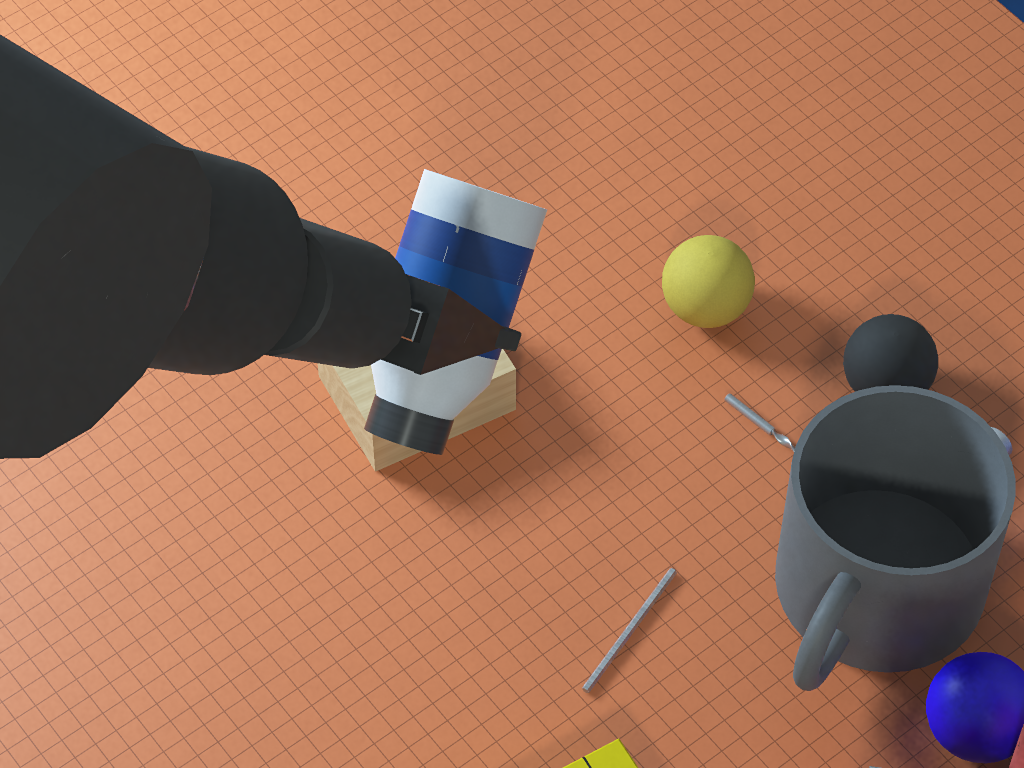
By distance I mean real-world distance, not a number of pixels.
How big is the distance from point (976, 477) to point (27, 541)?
1.267 feet

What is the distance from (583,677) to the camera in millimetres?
1075

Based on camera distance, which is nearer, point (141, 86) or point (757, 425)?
point (757, 425)

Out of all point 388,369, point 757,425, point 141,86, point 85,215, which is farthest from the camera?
point 141,86

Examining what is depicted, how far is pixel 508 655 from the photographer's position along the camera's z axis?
108.1 cm

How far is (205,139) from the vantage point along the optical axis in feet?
4.035

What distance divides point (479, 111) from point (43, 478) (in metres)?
0.268

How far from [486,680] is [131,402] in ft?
0.661

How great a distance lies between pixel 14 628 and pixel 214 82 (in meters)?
0.294

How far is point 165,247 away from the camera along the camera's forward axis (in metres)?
0.696

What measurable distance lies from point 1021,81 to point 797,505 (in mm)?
313

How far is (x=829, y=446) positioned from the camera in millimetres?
1078

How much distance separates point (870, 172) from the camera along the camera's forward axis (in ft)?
3.999

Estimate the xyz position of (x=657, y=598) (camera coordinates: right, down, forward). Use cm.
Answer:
(5.9, 8.7, 109.3)

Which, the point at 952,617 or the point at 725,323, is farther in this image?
the point at 725,323

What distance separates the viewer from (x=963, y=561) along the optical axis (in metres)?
1.016

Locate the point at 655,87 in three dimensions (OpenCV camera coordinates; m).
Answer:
(0.066, -0.137, 1.247)

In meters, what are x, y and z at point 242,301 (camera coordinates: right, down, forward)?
(-0.077, -0.024, 0.776)

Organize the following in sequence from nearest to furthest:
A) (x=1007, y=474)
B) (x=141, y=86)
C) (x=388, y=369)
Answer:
(x=388, y=369) → (x=1007, y=474) → (x=141, y=86)

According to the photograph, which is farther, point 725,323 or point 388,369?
point 725,323

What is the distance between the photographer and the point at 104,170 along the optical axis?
25.61 inches

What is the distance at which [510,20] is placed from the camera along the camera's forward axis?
127.0 cm

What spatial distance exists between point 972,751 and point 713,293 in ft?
0.750
